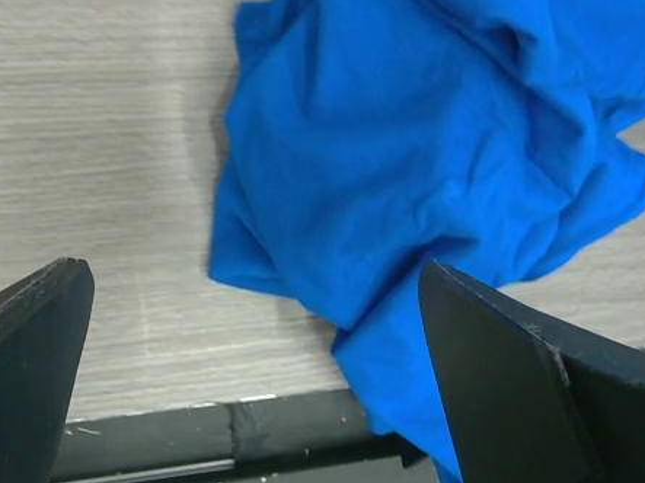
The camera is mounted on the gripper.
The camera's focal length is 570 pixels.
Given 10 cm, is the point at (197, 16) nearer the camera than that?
No.
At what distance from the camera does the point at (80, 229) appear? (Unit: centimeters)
25.7 cm, roughly.
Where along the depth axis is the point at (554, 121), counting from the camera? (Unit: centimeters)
22.8 cm.
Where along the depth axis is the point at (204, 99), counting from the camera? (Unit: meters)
I'd estimate 0.267 m.
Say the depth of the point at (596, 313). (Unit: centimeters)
Estimated at 35.0 cm.
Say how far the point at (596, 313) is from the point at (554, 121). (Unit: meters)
roughly 0.166 m
